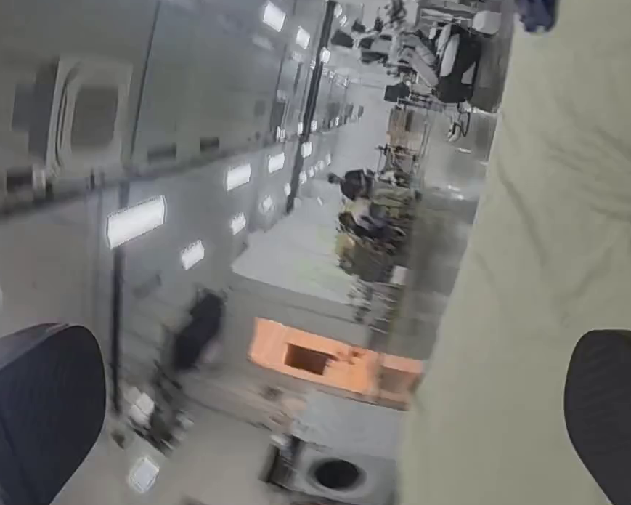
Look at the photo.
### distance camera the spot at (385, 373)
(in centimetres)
~564.4 cm

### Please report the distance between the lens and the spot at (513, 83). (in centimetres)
~84.8 cm

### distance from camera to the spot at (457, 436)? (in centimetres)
~73.5 cm

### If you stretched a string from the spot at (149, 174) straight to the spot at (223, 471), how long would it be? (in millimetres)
~5135 mm

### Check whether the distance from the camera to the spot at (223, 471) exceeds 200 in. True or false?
True

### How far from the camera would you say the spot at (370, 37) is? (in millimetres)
~3711 mm

